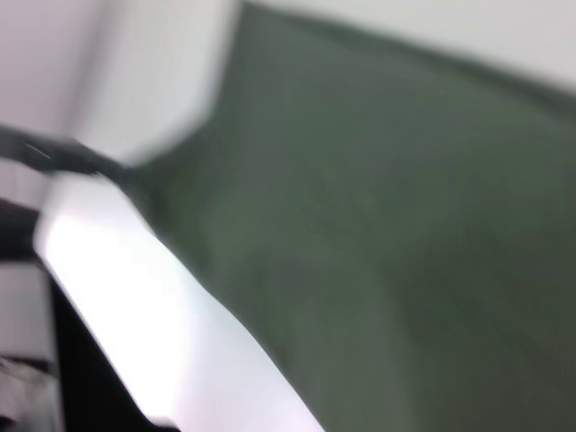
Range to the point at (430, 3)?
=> approximately 38.3 cm
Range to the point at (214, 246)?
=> approximately 50.2 cm
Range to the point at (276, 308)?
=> approximately 43.1 cm
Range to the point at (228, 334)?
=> approximately 47.3 cm
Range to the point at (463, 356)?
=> approximately 31.9 cm
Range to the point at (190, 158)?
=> approximately 55.8 cm
